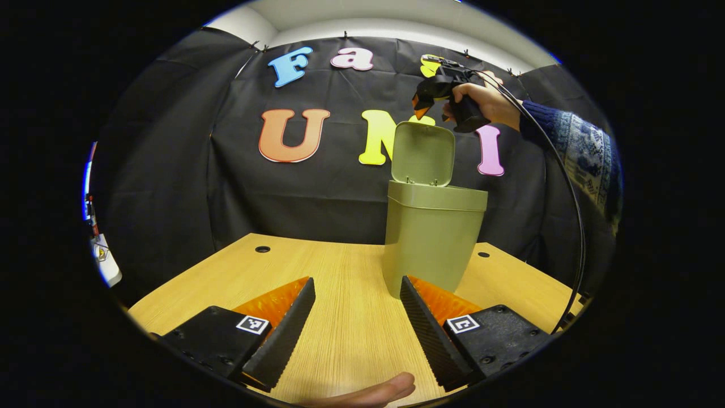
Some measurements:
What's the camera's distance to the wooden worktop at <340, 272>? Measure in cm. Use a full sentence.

The wooden worktop at <340, 272> has a depth from the camera of 47.5 cm.

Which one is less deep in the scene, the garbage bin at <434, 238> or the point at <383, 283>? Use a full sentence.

Of the garbage bin at <434, 238> and the point at <383, 283>, nearest the camera position is the garbage bin at <434, 238>.

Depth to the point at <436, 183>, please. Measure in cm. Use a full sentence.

Measured from the camera, the point at <436, 183> is 50.1 cm away.

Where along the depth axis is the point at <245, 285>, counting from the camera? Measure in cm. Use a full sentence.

The z-distance from the camera to the point at <245, 285> is 33.6 cm.

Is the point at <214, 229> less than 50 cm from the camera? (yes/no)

No

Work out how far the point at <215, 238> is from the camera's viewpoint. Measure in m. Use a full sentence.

The camera sees the point at <215, 238> at a depth of 0.690 m.

